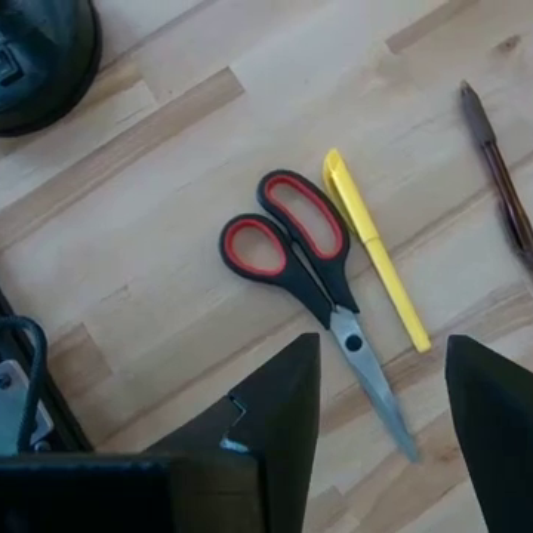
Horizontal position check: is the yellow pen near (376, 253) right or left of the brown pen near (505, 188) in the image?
Left
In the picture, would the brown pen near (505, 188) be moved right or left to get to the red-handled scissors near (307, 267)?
Left
